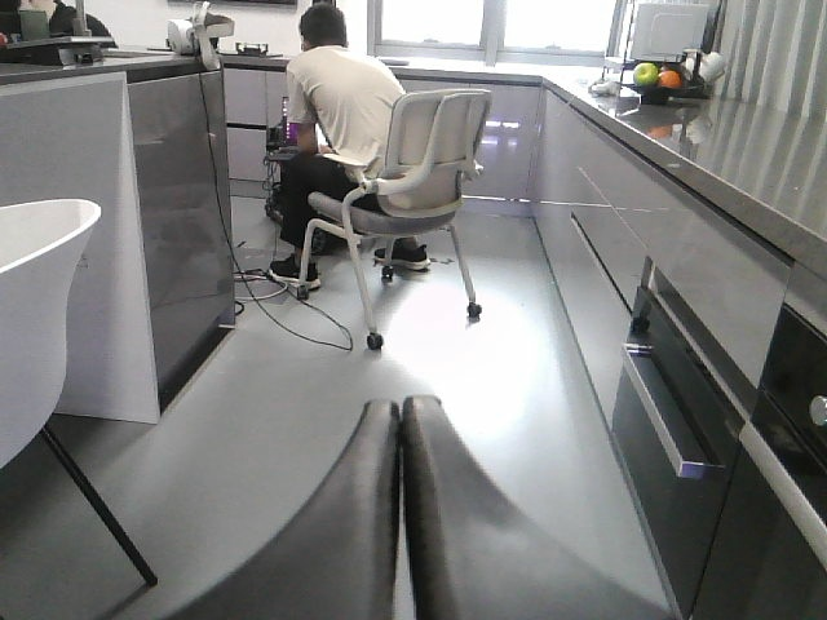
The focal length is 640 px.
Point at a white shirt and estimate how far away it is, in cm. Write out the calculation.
Position in the image: (345, 91)
Edge pixels: (323, 132), (372, 58)
Apparent size = sqrt((372 - 323)**2 + (132 - 58)**2) = 89 px
Physical size ~ 31.9 cm
Depth = focal length * physical size / apparent size = 640 * 31.9 / 89 = 229.4 cm
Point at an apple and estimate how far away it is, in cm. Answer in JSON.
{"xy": [644, 76], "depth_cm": 209.7}
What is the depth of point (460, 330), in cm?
234.8
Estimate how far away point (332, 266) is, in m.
2.923
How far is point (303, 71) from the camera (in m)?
2.307
